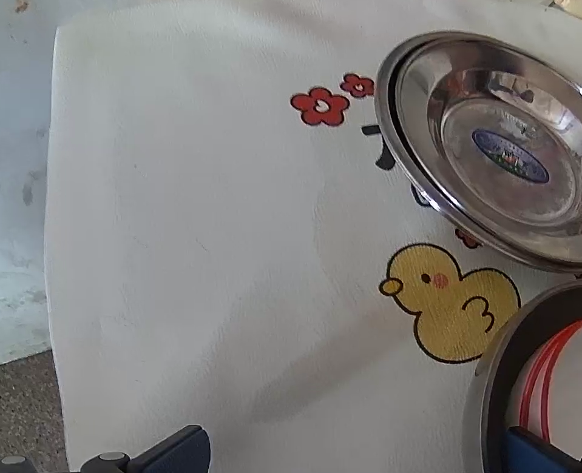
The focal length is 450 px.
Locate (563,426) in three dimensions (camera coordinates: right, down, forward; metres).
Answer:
(0.091, 0.061, 0.122)

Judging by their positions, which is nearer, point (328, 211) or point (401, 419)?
point (401, 419)

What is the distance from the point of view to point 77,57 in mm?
253

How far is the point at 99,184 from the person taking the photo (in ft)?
0.697

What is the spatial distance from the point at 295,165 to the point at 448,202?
0.078 m

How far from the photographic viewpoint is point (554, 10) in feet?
1.164

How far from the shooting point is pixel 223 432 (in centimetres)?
16.3

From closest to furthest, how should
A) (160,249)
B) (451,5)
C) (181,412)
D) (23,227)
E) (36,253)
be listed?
1. (181,412)
2. (160,249)
3. (451,5)
4. (23,227)
5. (36,253)

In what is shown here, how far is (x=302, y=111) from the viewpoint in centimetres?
24.5

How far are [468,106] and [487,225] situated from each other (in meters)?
0.101

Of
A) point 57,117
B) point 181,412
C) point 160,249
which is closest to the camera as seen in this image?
point 181,412

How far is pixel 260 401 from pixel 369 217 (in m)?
0.101

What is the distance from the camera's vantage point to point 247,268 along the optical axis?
0.198 meters

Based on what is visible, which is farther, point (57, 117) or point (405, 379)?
point (57, 117)

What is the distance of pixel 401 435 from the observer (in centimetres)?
16.9

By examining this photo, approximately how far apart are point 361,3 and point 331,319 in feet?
0.794

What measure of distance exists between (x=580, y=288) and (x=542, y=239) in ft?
0.152

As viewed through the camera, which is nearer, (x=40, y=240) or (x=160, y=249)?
(x=160, y=249)

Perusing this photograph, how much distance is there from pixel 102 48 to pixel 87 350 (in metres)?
0.192

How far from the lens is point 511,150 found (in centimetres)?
24.2

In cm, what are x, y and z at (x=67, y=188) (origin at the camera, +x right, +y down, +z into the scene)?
(-11.3, -2.9, 21.1)

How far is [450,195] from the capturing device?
18.9 cm

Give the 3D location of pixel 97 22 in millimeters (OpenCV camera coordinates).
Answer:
(-136, -152, 269)
